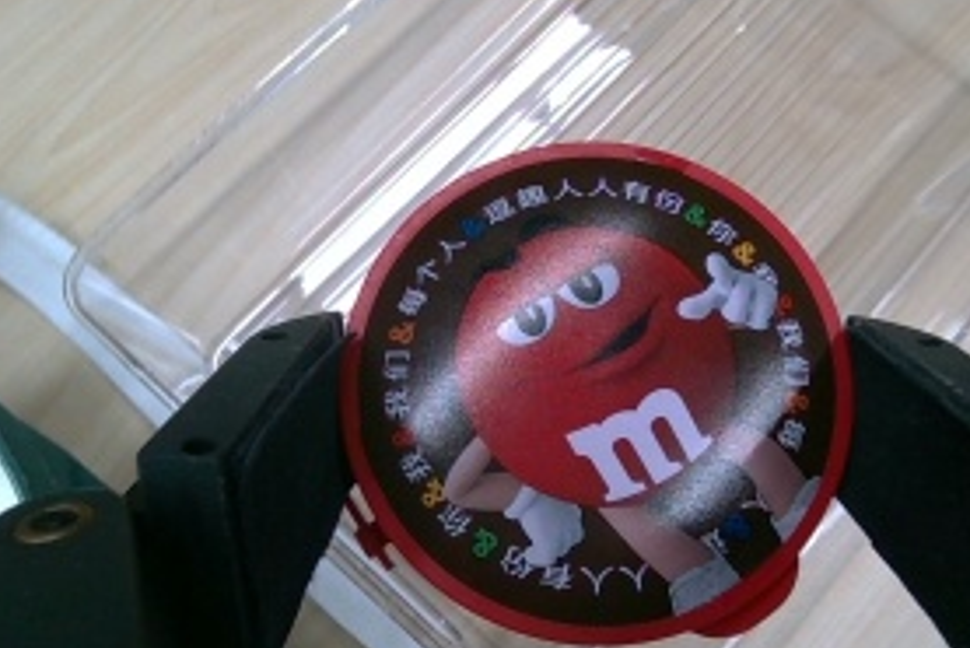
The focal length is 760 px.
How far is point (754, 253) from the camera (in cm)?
9.6
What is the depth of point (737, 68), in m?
0.270
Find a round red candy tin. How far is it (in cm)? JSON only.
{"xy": [597, 376], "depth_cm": 9.0}
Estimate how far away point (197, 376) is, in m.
0.239
